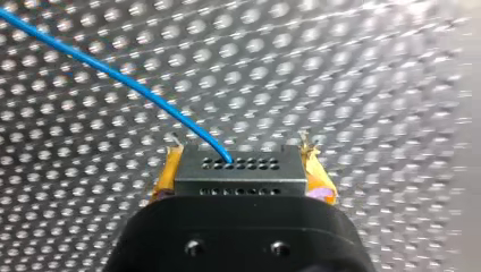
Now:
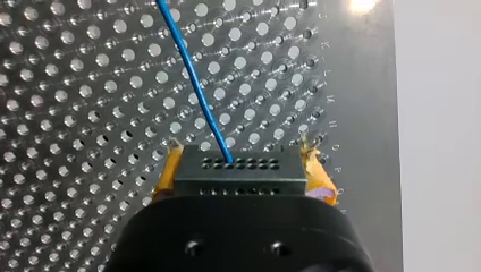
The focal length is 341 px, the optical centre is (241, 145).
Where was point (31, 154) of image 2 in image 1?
[146, 142]
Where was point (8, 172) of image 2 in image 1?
[124, 158]
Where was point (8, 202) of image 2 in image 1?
[121, 186]
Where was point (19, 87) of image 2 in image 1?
[141, 77]
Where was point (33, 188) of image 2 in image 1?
[145, 174]
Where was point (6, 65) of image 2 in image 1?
[130, 55]
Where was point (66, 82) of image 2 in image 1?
[186, 72]
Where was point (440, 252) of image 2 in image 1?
out of view
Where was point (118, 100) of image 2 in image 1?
[235, 91]
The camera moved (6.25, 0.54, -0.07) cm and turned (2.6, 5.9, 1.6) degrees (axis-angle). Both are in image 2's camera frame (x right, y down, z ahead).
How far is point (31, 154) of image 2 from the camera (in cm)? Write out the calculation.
In image 1: (146, 142)
Lens distortion: small
With the camera's turn undone = (146, 142) rotated by (-2.6, -5.9, -1.6) degrees = (107, 161)
Shift in x = 107 - 31 = 76 px
Pixels from centre = 107 - 241 = -134 px
Depth = (focal length * move right - pixels from centre * move ahead) / shift = (341 * 6.25 - (-134) * (-0.07)) / 76 = (2131.25 - 9.38) / 76 = 2121.87 / 76 = 27.9 cm
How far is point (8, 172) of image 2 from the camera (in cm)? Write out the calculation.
In image 1: (124, 158)
Lens distortion: small
With the camera's turn undone = (124, 158) rotated by (-2.6, -5.9, -1.6) degrees = (83, 178)
Shift in x = 83 - 8 = 75 px
Pixels from centre = 83 - 241 = -158 px
Depth = (focal length * move right - pixels from centre * move ahead) / shift = (341 * 6.25 - (-158) * (-0.07)) / 75 = (2131.25 - 11.06) / 75 = 2120.19 / 75 = 28.3 cm
